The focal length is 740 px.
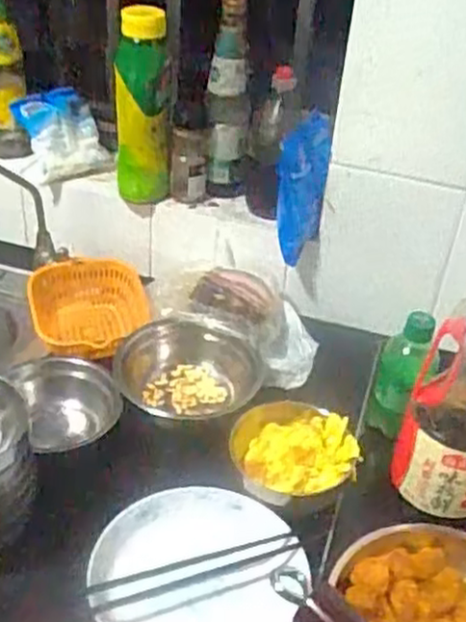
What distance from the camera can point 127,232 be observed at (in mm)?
1066

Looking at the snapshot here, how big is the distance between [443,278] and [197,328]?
336mm

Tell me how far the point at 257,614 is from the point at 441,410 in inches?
10.59

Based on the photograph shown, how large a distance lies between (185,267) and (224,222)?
87 mm

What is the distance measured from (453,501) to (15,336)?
621 millimetres

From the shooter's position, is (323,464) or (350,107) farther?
(350,107)

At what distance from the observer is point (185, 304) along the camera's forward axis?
3.039 feet

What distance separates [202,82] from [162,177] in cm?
13.4

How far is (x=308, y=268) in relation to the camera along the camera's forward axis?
3.322ft

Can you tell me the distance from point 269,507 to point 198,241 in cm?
43.8

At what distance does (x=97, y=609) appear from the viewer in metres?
0.627

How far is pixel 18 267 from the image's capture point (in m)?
1.065

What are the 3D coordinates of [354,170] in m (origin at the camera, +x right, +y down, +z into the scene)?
(0.147, -0.168, 0.896)

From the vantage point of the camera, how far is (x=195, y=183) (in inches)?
39.97

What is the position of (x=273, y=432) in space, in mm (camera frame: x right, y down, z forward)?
(45, 133, 800)

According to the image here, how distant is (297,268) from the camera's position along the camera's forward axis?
100.8 cm

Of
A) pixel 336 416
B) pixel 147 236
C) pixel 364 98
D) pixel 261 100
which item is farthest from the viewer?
pixel 147 236

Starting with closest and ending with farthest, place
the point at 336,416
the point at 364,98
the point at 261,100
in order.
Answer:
the point at 336,416
the point at 364,98
the point at 261,100

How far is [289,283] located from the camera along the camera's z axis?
102.2 centimetres

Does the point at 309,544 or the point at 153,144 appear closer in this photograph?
the point at 309,544

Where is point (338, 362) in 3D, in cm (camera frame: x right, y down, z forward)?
(16.9, 8.3, 117.9)

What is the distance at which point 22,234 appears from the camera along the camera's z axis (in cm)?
116.4
